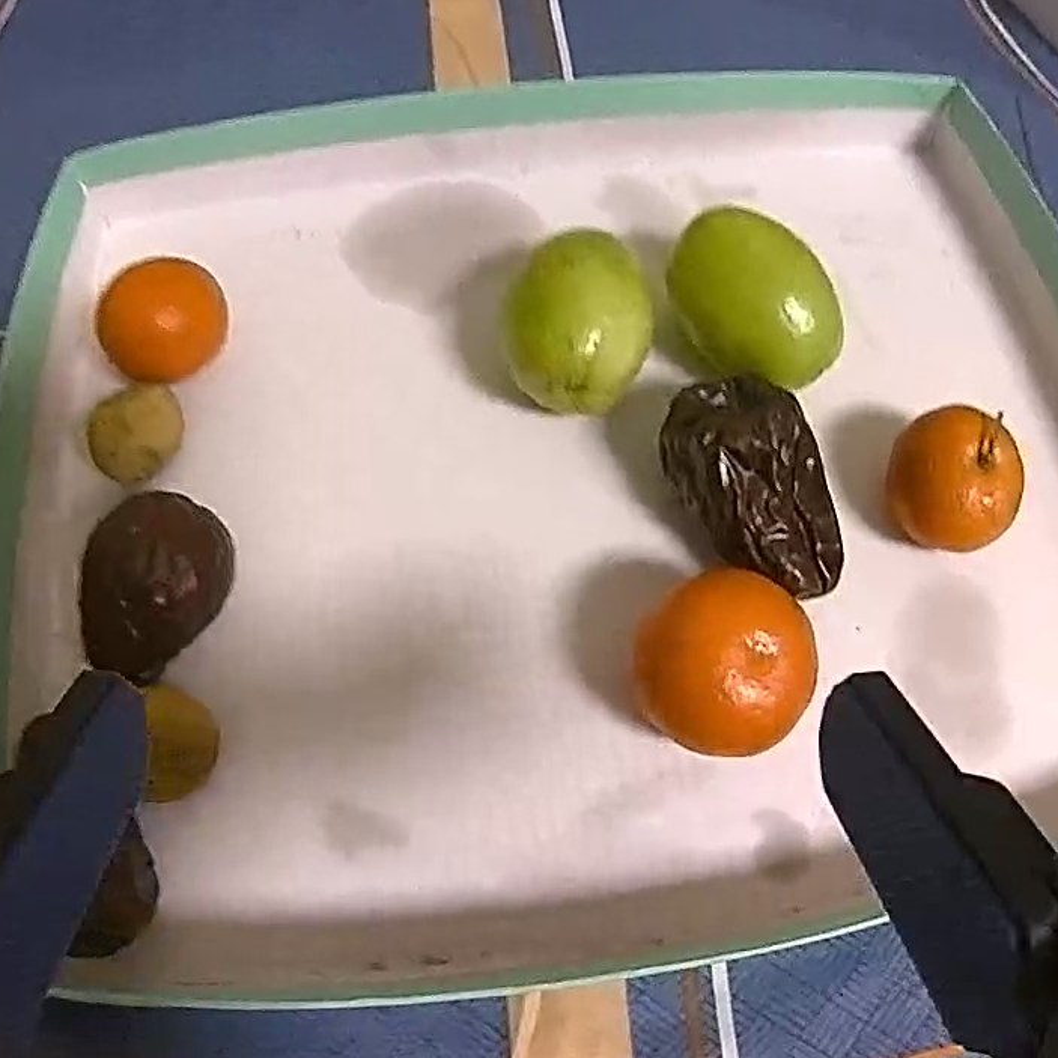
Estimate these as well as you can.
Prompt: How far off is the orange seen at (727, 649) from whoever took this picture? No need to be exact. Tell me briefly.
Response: Roughly 17cm.

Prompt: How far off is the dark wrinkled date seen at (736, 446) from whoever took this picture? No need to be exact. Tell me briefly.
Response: Roughly 19cm.

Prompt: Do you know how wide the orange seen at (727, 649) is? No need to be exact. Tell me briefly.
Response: Something like 4cm.

